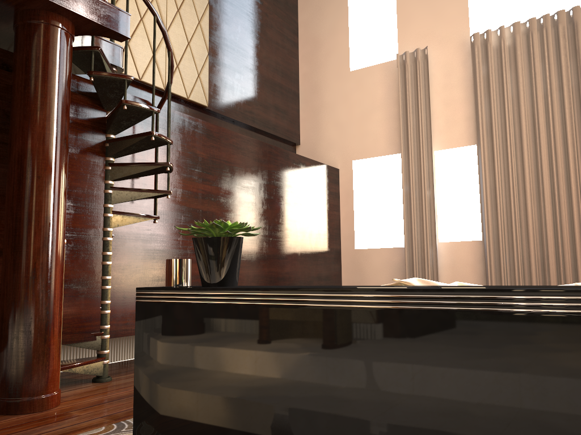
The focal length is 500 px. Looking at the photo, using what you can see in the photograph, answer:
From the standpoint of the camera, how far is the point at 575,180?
4934 millimetres

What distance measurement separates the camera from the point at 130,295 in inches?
143

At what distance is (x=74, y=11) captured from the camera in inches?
113

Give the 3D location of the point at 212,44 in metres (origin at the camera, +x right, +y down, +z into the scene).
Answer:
(-0.85, -1.90, 5.51)

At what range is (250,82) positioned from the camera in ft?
19.8

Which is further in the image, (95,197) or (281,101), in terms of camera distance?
(281,101)

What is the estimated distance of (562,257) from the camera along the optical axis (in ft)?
16.2

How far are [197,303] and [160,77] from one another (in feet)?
12.7

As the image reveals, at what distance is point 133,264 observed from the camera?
12.1 ft

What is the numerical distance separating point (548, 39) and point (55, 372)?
5336 millimetres

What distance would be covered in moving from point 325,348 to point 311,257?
4615 mm

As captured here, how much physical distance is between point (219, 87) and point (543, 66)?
11.2ft

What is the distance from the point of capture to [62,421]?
245 centimetres

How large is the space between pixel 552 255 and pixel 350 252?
7.47 ft

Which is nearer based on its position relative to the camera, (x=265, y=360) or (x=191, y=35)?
(x=265, y=360)

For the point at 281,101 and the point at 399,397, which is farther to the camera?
the point at 281,101

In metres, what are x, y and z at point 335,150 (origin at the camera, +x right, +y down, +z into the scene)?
(0.59, -0.88, 6.57)

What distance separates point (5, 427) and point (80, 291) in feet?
3.52

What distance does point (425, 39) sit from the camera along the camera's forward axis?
19.8ft

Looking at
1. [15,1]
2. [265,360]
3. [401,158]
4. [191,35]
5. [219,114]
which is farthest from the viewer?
[401,158]

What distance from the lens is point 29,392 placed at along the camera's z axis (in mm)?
2615

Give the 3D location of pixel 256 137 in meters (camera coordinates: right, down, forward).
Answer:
(-0.41, -0.99, 6.18)

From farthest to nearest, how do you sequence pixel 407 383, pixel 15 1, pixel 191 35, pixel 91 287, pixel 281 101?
pixel 281 101 > pixel 191 35 > pixel 91 287 > pixel 15 1 > pixel 407 383
